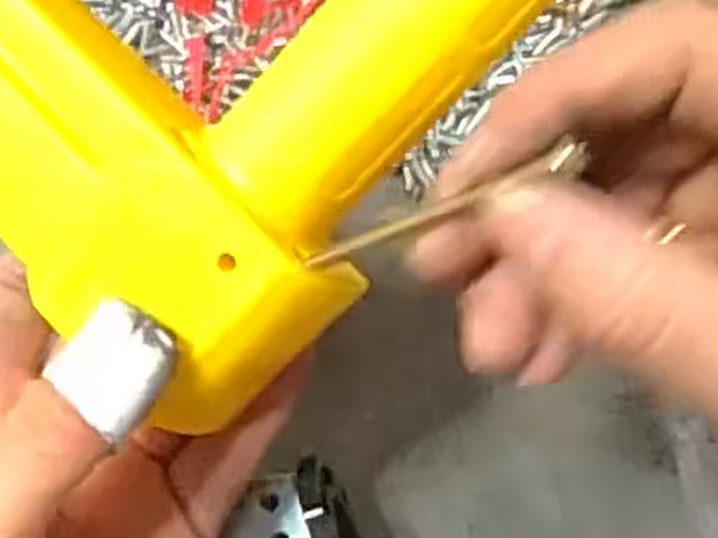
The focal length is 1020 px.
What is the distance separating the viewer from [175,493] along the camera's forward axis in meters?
0.230

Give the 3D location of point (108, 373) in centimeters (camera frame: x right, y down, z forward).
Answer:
(-4.8, 2.0, 19.1)

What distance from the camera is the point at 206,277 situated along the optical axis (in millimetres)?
198

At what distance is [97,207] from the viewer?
0.201m

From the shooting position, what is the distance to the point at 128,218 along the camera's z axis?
0.199 m

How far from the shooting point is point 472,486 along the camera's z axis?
0.299 meters

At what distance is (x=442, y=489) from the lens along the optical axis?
297 mm

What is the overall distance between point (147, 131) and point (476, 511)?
0.156m

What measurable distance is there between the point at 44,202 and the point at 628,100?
0.373 ft

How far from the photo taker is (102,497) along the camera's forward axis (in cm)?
22.4

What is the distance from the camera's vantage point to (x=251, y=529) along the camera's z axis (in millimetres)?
258

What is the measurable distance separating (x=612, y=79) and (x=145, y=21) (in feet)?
0.640

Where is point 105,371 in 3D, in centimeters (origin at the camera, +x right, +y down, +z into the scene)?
(-4.8, 1.9, 19.1)

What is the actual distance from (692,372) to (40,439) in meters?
0.112

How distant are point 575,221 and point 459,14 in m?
0.047

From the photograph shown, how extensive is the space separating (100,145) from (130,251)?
0.072 ft

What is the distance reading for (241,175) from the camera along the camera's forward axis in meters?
0.201

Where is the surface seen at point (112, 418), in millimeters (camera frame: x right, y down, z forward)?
(-47, 28, 191)
